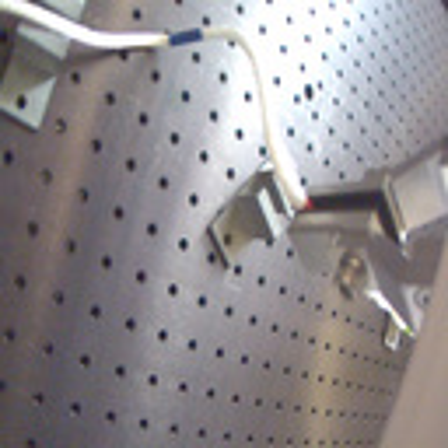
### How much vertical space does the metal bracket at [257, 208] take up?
~0.029m

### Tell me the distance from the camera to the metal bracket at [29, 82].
~0.185m

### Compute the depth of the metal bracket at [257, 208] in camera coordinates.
~0.256m

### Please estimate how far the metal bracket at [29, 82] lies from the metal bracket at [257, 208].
~0.161m

